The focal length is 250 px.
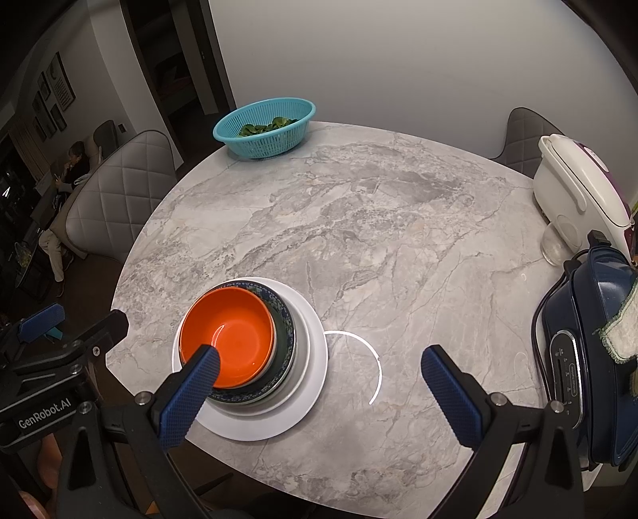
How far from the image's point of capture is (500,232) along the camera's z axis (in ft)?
1.247

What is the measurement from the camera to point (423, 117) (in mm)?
801

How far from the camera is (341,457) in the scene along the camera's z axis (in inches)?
9.45

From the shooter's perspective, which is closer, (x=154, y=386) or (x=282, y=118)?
(x=154, y=386)

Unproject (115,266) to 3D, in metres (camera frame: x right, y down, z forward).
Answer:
(-1.658, -0.087, 1.462)

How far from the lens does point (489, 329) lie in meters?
0.297

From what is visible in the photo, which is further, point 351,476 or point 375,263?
point 375,263

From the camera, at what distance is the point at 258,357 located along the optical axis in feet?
0.848

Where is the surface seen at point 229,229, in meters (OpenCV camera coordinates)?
(-0.168, -0.088, 0.429)

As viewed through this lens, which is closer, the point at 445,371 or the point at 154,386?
the point at 445,371

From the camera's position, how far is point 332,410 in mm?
272

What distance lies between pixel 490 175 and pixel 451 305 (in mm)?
409

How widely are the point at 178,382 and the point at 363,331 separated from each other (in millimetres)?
269

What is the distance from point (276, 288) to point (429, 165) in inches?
17.51

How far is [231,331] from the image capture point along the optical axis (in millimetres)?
278

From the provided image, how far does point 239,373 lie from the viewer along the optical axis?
251 millimetres

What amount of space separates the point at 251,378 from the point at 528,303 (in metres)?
0.440
